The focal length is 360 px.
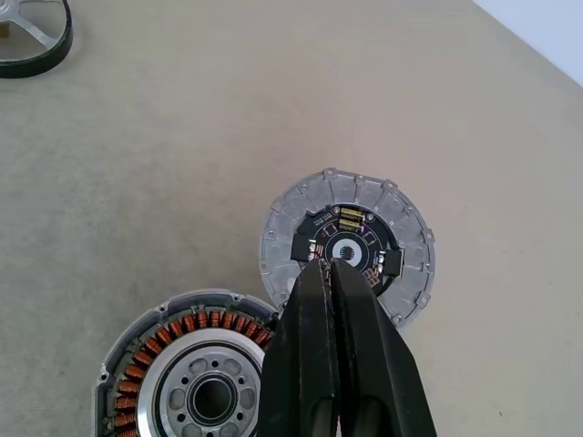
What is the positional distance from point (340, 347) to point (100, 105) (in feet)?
0.73

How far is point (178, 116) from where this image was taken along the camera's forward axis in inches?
9.41

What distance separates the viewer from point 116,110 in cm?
22.7

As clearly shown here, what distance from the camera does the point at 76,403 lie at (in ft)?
0.50

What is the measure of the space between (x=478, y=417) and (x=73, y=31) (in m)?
0.35

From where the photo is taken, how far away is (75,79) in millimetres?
230

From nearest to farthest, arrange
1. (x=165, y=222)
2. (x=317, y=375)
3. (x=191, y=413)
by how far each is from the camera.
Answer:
(x=317, y=375) < (x=191, y=413) < (x=165, y=222)

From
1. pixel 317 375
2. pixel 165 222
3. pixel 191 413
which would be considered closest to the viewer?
pixel 317 375

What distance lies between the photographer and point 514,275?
0.24 m

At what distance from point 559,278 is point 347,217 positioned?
18.7 cm

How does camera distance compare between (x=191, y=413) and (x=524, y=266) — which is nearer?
(x=191, y=413)

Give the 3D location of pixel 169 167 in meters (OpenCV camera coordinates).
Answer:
(-0.071, -0.031, 0.218)

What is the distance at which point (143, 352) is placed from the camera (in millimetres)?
151

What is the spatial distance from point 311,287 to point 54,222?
0.539ft

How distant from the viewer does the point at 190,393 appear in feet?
0.48

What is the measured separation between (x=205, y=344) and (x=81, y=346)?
0.06 m

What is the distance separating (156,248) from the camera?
0.637 ft

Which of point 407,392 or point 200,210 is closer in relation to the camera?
point 407,392

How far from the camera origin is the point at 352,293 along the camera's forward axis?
7.7 cm

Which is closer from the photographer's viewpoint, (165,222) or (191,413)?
(191,413)

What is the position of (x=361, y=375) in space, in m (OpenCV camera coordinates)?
(0.013, 0.027, 0.061)

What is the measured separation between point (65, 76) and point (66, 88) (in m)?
0.01

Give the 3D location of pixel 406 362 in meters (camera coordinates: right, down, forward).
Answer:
(0.022, 0.027, 0.066)
